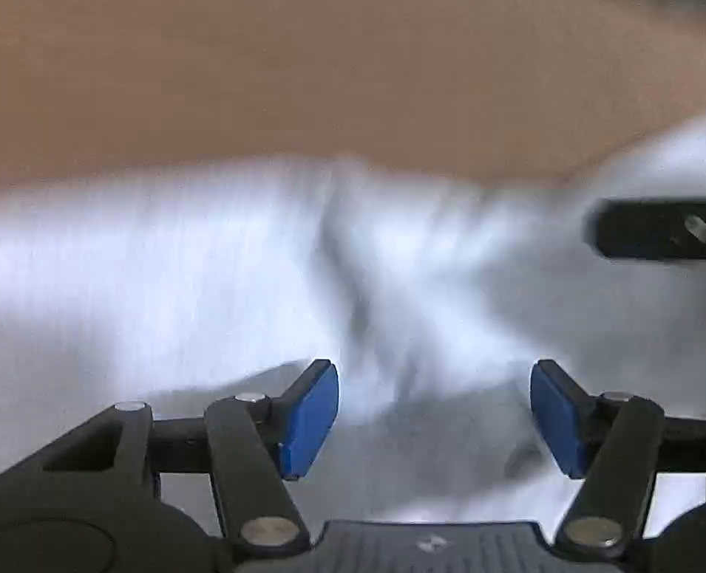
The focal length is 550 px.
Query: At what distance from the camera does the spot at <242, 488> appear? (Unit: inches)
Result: Estimated at 3.1 in.
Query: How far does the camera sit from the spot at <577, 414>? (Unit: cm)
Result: Roughly 10.9 cm.
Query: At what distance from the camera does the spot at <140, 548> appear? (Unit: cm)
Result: 6.2 cm, roughly.
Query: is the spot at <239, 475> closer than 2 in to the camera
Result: No.
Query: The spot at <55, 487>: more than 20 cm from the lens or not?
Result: No.
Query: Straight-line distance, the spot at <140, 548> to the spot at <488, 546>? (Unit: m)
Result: That's roughly 0.044 m.
